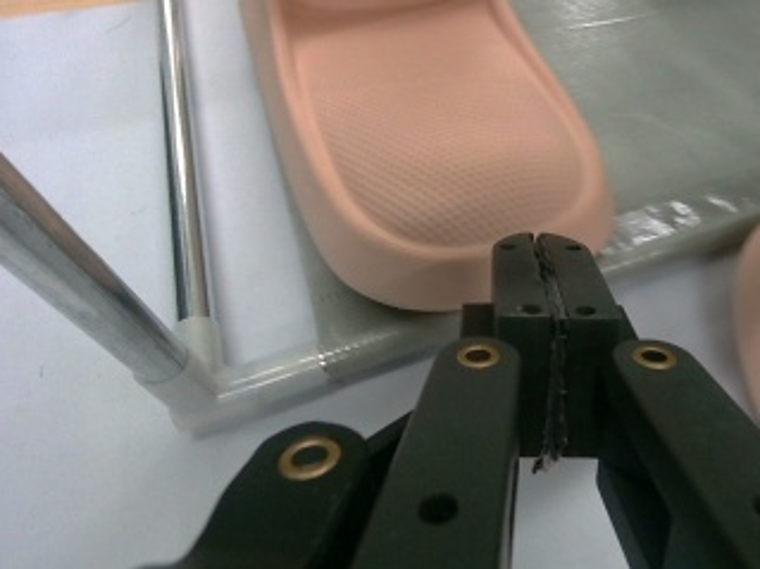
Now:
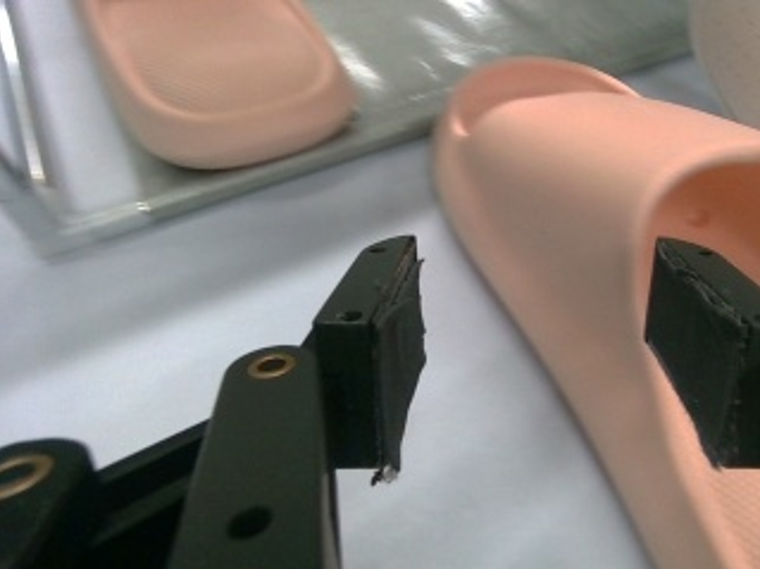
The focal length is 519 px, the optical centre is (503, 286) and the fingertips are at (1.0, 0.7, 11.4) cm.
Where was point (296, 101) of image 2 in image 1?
[556, 229]
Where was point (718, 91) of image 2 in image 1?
out of view
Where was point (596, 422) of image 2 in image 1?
out of view
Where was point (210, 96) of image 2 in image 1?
[438, 215]
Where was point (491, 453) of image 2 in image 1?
out of view
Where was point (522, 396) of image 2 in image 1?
out of view
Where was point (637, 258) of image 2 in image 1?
out of view
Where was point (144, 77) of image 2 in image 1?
[342, 170]
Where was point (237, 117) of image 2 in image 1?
[474, 253]
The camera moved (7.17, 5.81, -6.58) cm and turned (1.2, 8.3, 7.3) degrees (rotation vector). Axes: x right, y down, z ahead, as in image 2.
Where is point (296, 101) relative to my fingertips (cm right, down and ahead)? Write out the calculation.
Match in image 1: (556, 229)
Lens distortion: small
With the camera's turn undone = (556, 229) rotated by (-1.2, -8.3, -7.3) degrees = (474, 239)
Disparity in x = 474 - 296 = 178 px
Pixels from centre = 474 - 503 = -29 px
Depth = (focal length × move right - pixels from centre × move ahead) / disparity = (519 × 7.17 - (-29) × (-6.58)) / 178 = (3721.23 - 190.82) / 178 = 3530.41 / 178 = 19.8 cm
Right of the camera = (x - centre x) × depth / focal length = (296 - 503) × 19.8 / 519 = -7.9 cm
Down from the camera = (y - centre y) × depth / focal length = (101 - 286) × 19.8 / 519 = -7.1 cm
Offset = (right, down, depth) - fingertips = (-7.9, -7.1, 19.8) - (1.0, 0.7, 11.4) = (-8.9, -7.8, 8.4) cm
Between the fingers? no
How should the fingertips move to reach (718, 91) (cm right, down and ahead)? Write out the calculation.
Match in image 1: out of view, so can't triangulate
Estimated depth ≈ 23.9 cm
Right of the camera = (x - centre x) × depth / focal length = (718 - 503) × 23.9 / 519 = 9.9 cm
Down from the camera = (y - centre y) × depth / focal length = (91 - 286) × 23.9 / 519 = -9.0 cm
Offset = (right, down, depth) - fingertips = (9.9, -9.0, 23.9) - (1.0, 0.7, 11.4) = (8.9, -9.7, 12.5) cm
Between the fingers? no
